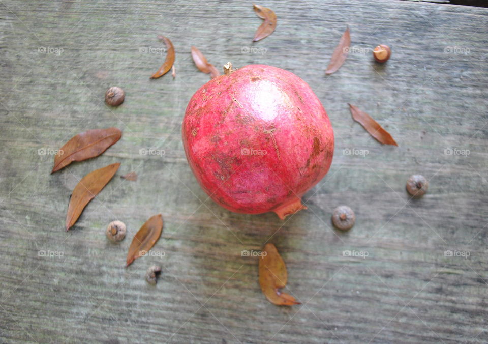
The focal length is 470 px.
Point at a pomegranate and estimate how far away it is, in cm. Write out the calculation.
Pixel: (258, 139)
Edge pixels: (208, 82), (305, 207)
Apparent size = sqrt((305 - 208)**2 + (207 - 82)**2) = 158 px
True size ~ 9.1 cm
Distance from the camera = focal length * true size / apparent size = 470 * 9.1 / 158 = 27.1 cm
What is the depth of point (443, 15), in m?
0.352
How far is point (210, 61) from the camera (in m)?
0.357
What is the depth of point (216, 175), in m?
0.269
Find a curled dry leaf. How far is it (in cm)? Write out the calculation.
Pixel: (86, 146)
Edge pixels: (51, 171), (120, 130)
Apparent size = sqrt((120 - 51)**2 + (171 - 130)**2) = 80 px
True size ~ 6.0 cm
Distance from the camera = focal length * true size / apparent size = 470 * 6.0 / 80 = 35.2 cm
